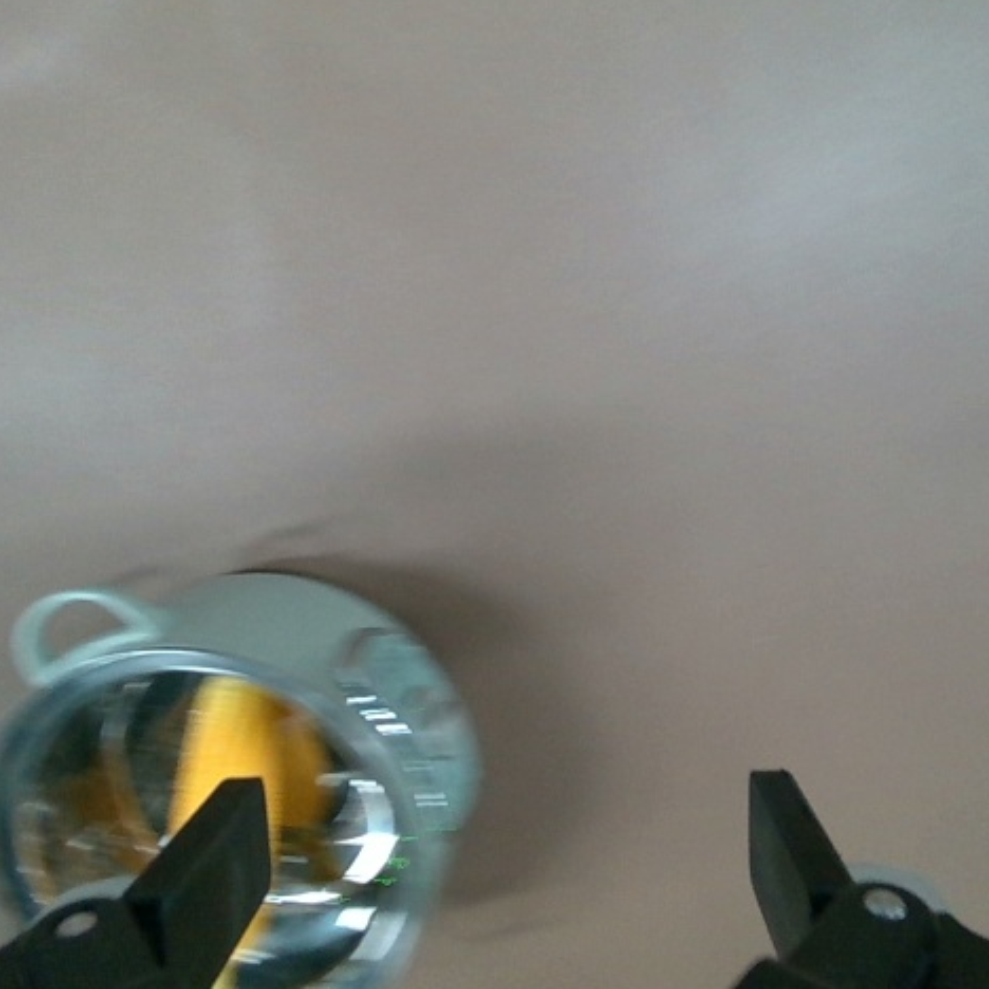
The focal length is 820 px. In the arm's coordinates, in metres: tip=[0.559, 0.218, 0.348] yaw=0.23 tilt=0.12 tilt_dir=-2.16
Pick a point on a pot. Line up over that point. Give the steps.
Pot: pixel (402, 734)
Where the gripper would land: (592, 473)
Gap right in the image ~ -0.097 m
Gap up in the image ~ -0.124 m
Image right, in the arm's axes = (cos(yaw), sin(yaw)) = (cos(0.23), sin(0.23)) = (0.974, 0.228)
Image up, in the arm's axes = (-sin(yaw), cos(yaw)) = (-0.228, 0.974)
Move = gap right * image right + gap up * image up = -0.097 * (0.974, 0.228) + (-0.124) * (-0.228, 0.974) = (-0.066, -0.143) m
New position = tip + move = (0.559, 0.218) + (-0.066, -0.143) = (0.493, 0.075) m
Length of the move = sqrt((-0.066)**2 + (-0.143)**2) = 0.157 m
Already lined up (within 0.02 m)? 0.157 >= 0.02, so no
